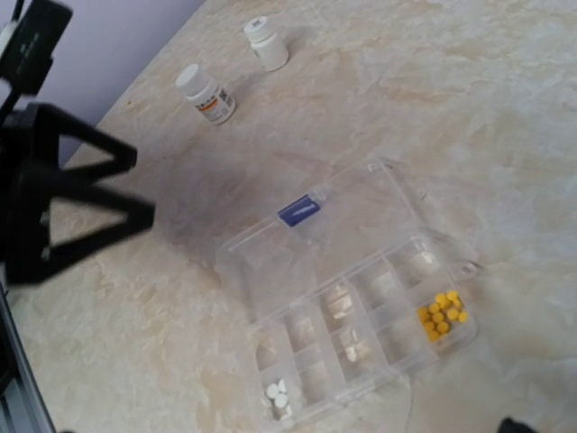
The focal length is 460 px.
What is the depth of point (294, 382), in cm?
25.2
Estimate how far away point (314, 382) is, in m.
0.246
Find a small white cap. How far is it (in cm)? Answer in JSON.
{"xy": [193, 78], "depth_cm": 41.6}
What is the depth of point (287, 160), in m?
0.365
